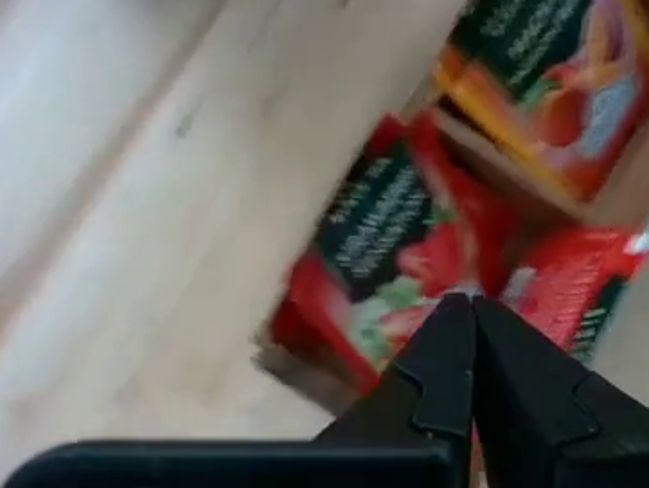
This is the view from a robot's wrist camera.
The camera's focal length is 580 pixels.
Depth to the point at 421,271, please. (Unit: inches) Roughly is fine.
6 inches

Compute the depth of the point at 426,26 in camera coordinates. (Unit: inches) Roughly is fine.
8 inches

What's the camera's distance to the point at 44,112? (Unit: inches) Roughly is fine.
9 inches

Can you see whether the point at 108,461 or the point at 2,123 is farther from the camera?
The point at 2,123

